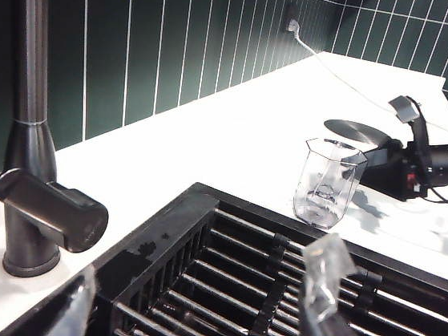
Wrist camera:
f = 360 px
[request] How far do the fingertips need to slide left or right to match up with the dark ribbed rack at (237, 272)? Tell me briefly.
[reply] It's 2.0 centimetres to the right.
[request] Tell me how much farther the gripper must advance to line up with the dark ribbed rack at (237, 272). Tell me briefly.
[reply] I'd say 27.1 centimetres.
